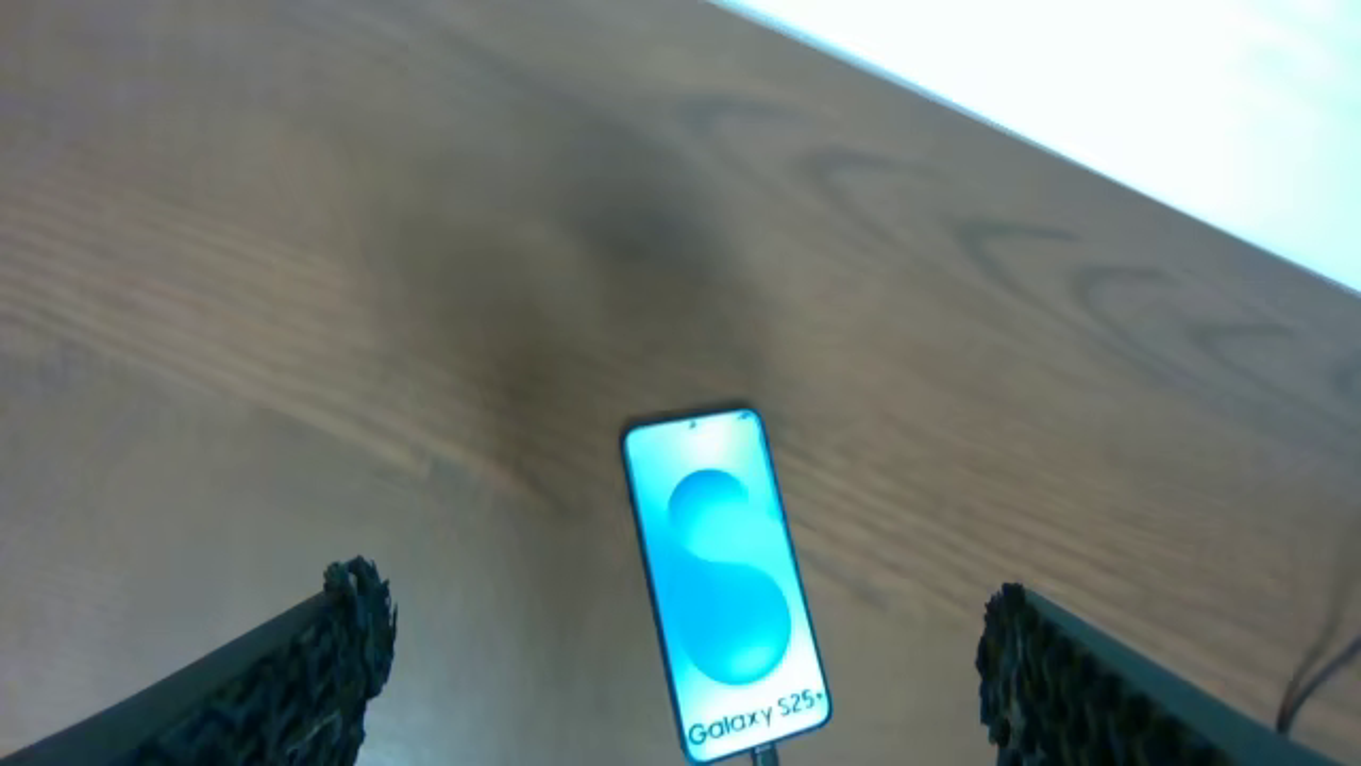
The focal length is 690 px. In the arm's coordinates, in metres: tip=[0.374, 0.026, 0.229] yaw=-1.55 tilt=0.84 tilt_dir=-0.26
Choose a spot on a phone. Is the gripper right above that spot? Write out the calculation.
Phone: at (726, 586)
Going straight down, the gripper lands at: (525, 627)
Error right in the image ≈ 0.091 m
Error up in the image ≈ 0.020 m
Image right, in the arm's axes = (cos(yaw), sin(yaw)) = (cos(-1.55), sin(-1.55)) = (0.021, -1.000)
Image up, in the arm's axes = (-sin(yaw), cos(yaw)) = (1.000, 0.021)
Move = error right × image right + error up × image up = 0.091 × (0.021, -1.000) + 0.020 × (1.000, 0.021) = (0.022, -0.091) m
Target = tip + move = (0.374, 0.026) + (0.022, -0.091) = (0.396, -0.065) m
Length of the move = √(0.022² + (-0.091)²) = 0.094 m
Lined up (within 0.02 m)? 0.094 ≥ 0.02, so no
